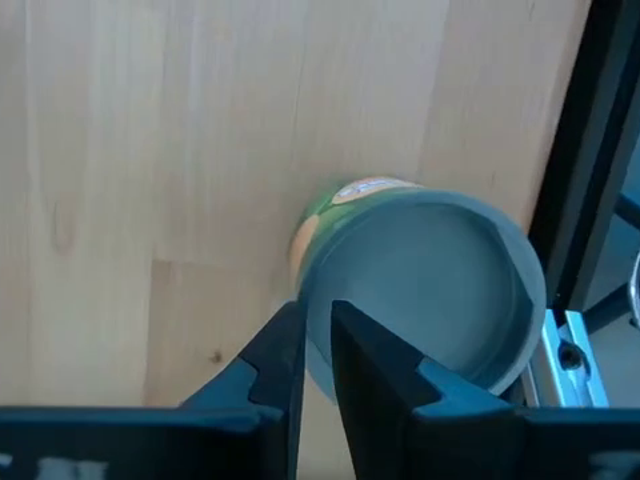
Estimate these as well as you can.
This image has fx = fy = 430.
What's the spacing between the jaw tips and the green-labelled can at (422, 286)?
3.4 cm

